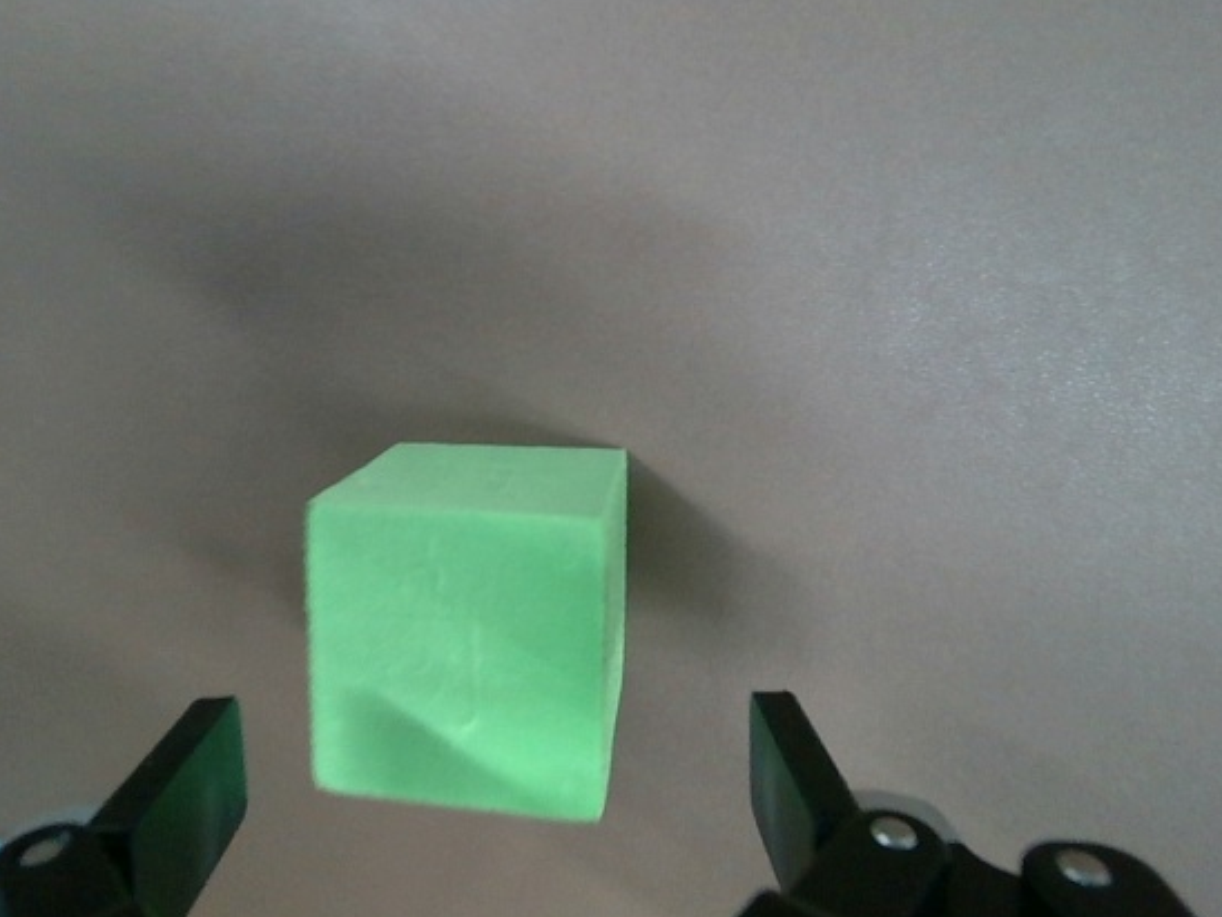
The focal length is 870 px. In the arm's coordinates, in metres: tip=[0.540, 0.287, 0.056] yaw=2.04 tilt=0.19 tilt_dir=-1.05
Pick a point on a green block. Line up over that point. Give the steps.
Green block: at (464, 561)
Spot straight below the gripper: (499, 706)
Gap right in the picture ≈ -0.004 m
Gap up in the picture ≈ 0.029 m
Picture right, in the arm's axes = (cos(yaw), sin(yaw)) = (cos(2.04), sin(2.04)) = (-0.452, 0.892)
Picture up, in the arm's axes = (-sin(yaw), cos(yaw)) = (-0.892, -0.452)
Move = gap right × picture right + gap up × picture up = -0.004 × (-0.452, 0.892) + 0.029 × (-0.892, -0.452) = (-0.024, -0.017) m
Target = tip + move = (0.540, 0.287) + (-0.024, -0.017) = (0.516, 0.270) m
Length of the move = √((-0.024)² + (-0.017)²) = 0.029 m
Lined up before moving (within 0.02 m)? 0.029 ≥ 0.02, so no
